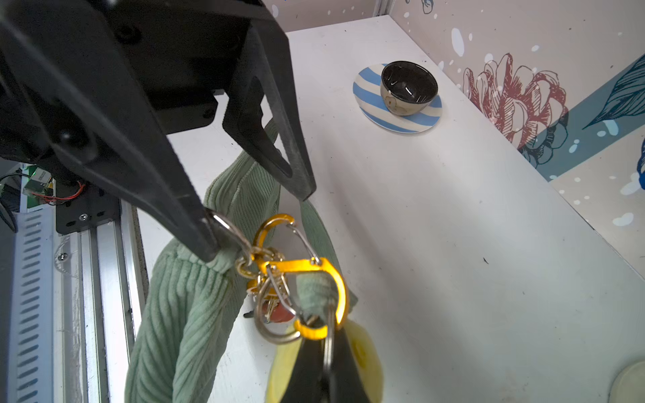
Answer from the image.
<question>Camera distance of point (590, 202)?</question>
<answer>0.440 m.</answer>
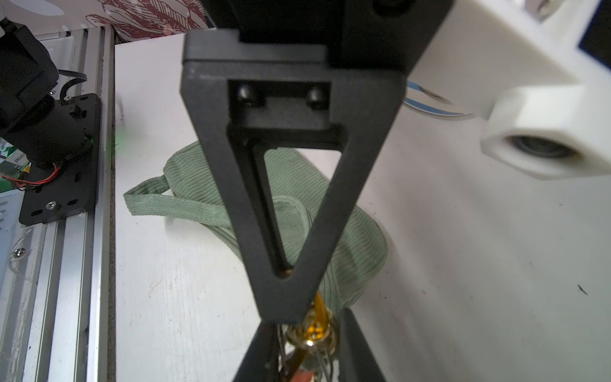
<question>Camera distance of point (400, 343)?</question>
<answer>0.228 m.</answer>
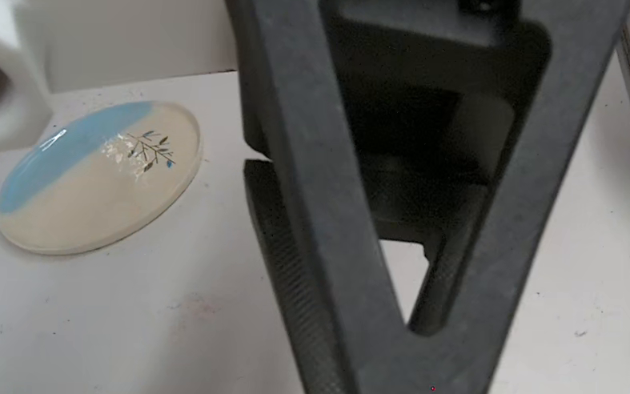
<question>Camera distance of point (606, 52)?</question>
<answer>0.078 m.</answer>
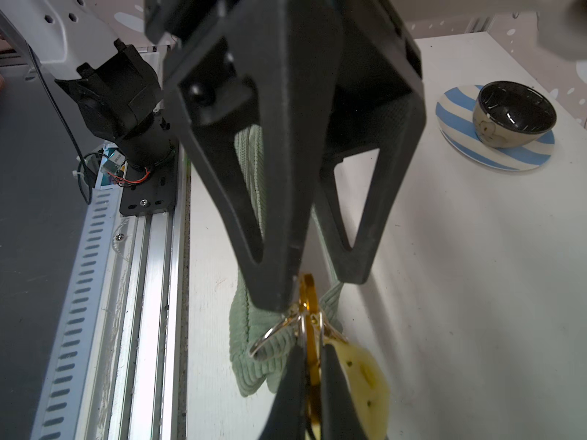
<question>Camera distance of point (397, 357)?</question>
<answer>0.264 m.</answer>
